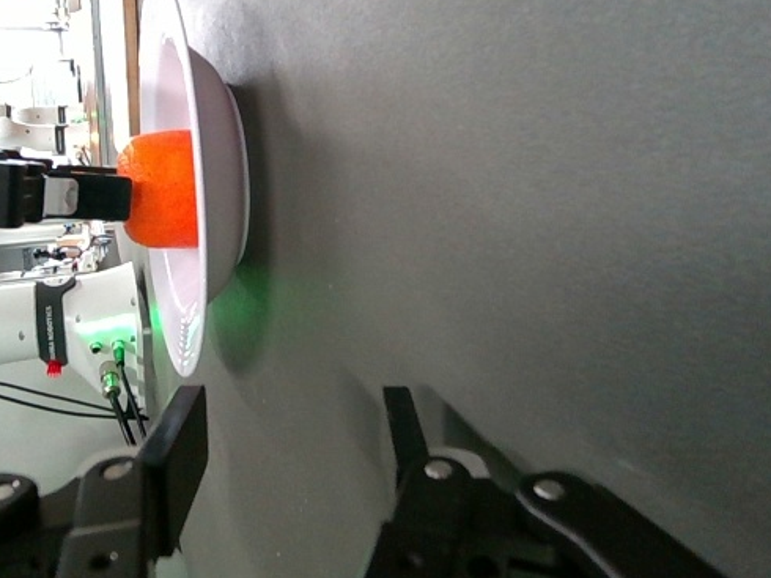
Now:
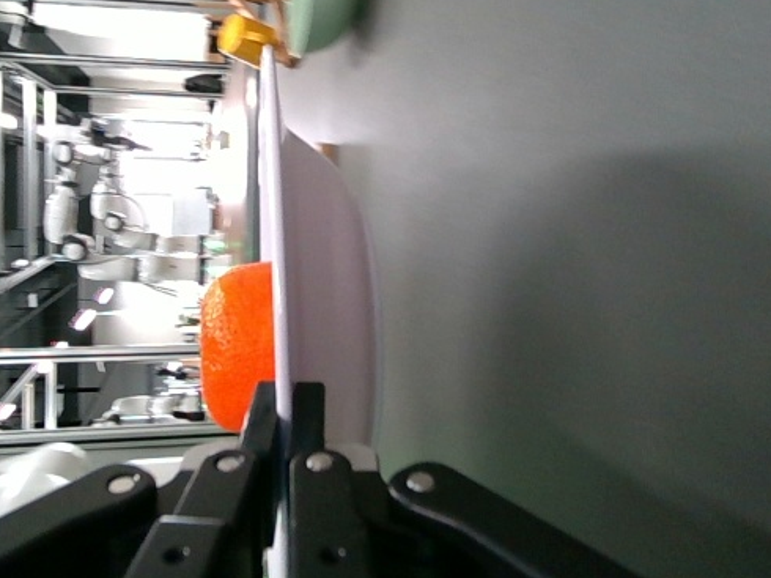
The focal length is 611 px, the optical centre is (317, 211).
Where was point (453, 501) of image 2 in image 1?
on the gripper
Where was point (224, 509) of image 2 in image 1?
on the gripper
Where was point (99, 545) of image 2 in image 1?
on the gripper
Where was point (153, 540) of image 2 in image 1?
on the gripper
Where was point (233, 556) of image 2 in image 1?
on the gripper
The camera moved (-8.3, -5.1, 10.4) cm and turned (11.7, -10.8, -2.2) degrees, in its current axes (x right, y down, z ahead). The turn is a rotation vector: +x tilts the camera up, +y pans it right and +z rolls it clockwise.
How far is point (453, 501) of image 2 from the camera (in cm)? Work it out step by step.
In image 1: it moves with the camera, so can't triangulate
Depth by eye ≈ 10.5 cm
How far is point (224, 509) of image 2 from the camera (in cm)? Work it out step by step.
In image 1: it moves with the camera, so can't triangulate
Depth by eye ≈ 10.5 cm
